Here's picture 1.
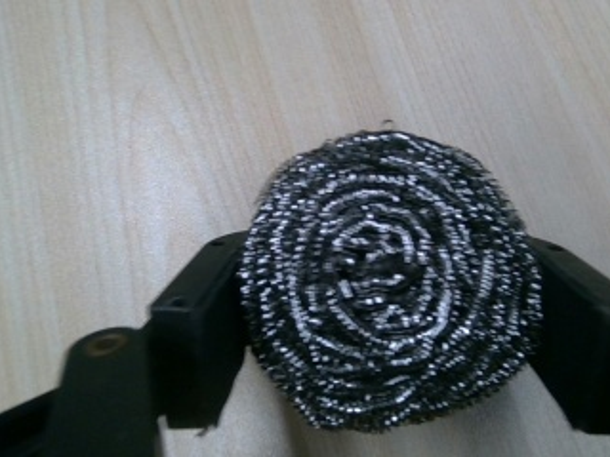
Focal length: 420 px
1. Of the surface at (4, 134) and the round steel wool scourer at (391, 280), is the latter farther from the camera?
No.
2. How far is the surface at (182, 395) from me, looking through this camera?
0.069 m.
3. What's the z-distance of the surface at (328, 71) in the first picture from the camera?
0.121 m.
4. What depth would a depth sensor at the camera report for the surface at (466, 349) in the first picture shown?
0.069 m.
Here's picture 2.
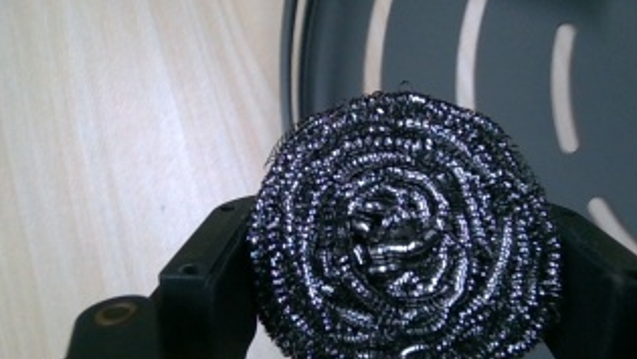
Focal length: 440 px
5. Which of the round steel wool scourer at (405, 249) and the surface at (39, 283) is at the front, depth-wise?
The round steel wool scourer at (405, 249).
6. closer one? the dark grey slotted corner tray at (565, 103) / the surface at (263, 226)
The surface at (263, 226).
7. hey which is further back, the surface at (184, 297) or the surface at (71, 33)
The surface at (71, 33).
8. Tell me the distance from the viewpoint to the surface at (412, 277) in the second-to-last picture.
0.069 m.
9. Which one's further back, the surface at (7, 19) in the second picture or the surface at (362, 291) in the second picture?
The surface at (7, 19) in the second picture.
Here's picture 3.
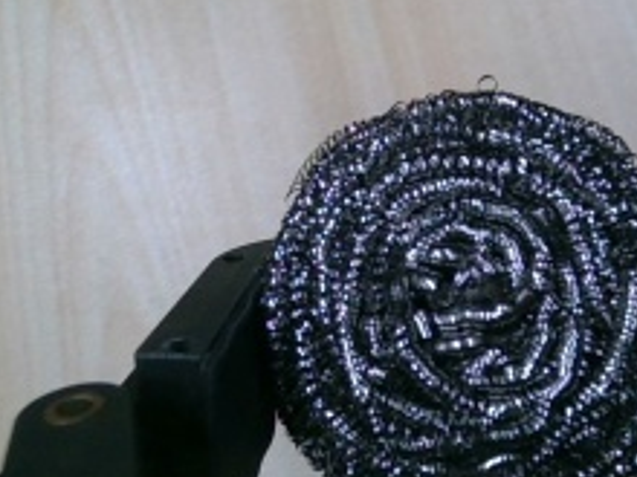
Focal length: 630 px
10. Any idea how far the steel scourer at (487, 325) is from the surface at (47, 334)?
0.125 m.
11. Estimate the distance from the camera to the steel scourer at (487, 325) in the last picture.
0.068 m.
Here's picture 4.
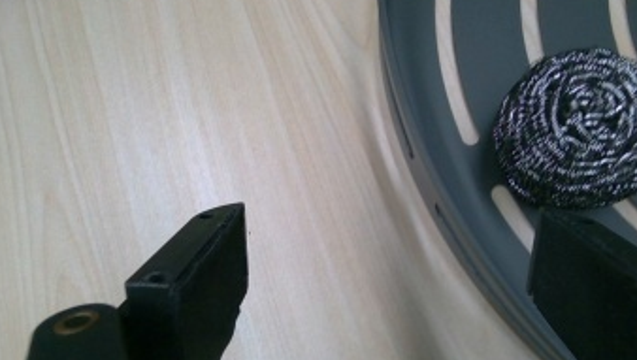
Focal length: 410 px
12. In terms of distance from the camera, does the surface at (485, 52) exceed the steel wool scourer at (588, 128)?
Yes.
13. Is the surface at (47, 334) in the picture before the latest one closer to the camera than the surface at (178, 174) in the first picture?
No.
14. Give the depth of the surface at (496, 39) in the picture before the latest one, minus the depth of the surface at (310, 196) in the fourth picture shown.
-0.033 m.
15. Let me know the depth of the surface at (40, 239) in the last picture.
0.201 m.
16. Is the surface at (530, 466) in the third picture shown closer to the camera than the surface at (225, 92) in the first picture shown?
Yes.
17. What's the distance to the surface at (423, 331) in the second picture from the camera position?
0.069 m.
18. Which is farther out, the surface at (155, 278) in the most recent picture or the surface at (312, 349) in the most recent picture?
The surface at (312, 349) in the most recent picture.
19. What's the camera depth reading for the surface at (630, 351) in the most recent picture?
0.062 m.
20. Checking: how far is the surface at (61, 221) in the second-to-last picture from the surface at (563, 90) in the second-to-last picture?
0.127 m.
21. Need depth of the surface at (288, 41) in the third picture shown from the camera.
0.162 m.
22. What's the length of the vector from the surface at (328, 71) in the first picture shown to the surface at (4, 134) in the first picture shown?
0.095 m.
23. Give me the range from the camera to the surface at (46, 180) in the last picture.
0.208 m.
